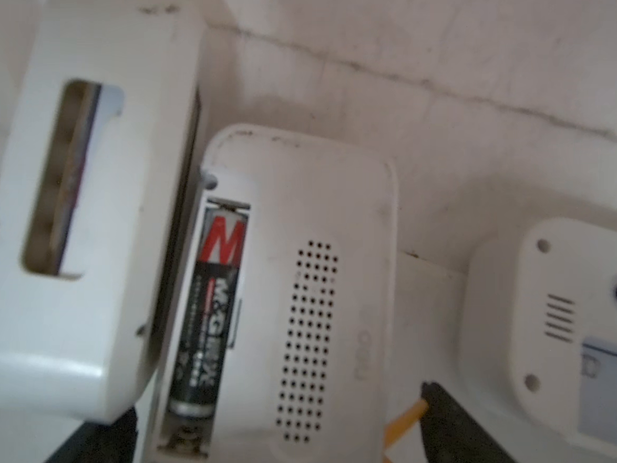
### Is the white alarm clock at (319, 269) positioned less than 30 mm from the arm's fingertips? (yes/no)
No

